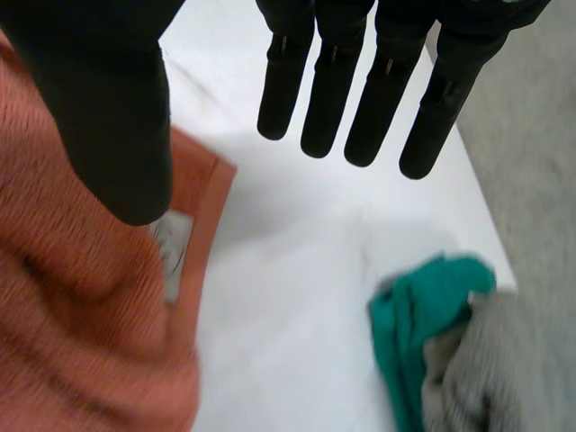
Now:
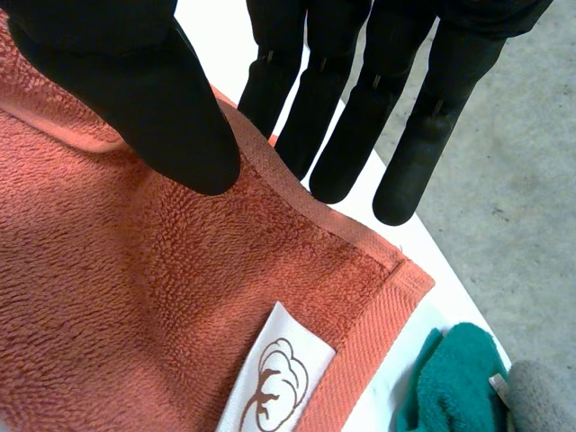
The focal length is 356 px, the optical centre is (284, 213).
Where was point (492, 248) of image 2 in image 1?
[536, 202]
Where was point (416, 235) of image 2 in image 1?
[460, 175]
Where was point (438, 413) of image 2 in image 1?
[404, 296]
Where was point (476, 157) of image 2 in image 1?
[545, 107]
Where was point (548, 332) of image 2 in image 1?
[569, 290]
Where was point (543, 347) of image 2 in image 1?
[560, 302]
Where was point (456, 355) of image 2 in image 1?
[443, 269]
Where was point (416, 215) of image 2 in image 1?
[468, 158]
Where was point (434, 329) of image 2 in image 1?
[441, 253]
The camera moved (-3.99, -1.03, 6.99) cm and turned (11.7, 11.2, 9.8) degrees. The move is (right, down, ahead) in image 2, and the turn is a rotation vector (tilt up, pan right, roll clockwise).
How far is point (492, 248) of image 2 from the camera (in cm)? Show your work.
Match in image 1: (536, 202)
Lens distortion: small
Without the rotation = (536, 202) rotated by (-11.7, -11.2, -9.8) degrees = (445, 239)
Disparity in x = 445 - 492 = -47 px
Pixels from centre = 445 - 284 = 161 px
Depth = (focal length * move right - pixels from centre * move ahead) / disparity = (356 * (-3.99) - 161 * 6.99) / (-47) = (-1420.44 - 1125.39) / (-47) = -2545.83 / (-47) = 54.2 cm
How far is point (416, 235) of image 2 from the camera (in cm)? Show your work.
Match in image 1: (460, 175)
Lens distortion: small
Without the rotation = (460, 175) rotated by (-11.7, -11.2, -9.8) degrees = (377, 226)
Disparity in x = 377 - 416 = -39 px
Pixels from centre = 377 - 284 = 93 px
Depth = (focal length * move right - pixels from centre * move ahead) / disparity = (356 * (-3.99) - 93 * 6.99) / (-39) = (-1420.44 - 650.07) / (-39) = -2070.51 / (-39) = 53.1 cm
